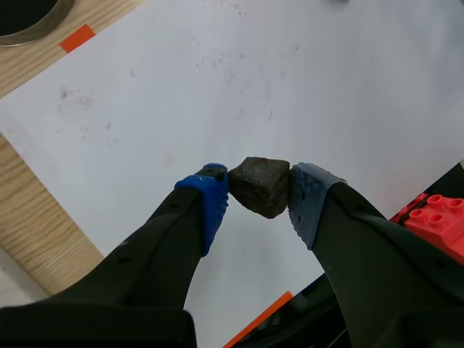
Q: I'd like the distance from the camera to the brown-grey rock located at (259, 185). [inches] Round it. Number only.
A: 5
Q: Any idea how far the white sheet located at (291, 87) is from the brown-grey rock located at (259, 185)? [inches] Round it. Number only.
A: 4
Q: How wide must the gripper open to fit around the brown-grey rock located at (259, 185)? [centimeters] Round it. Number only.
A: 3
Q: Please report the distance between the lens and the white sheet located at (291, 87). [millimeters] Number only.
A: 187
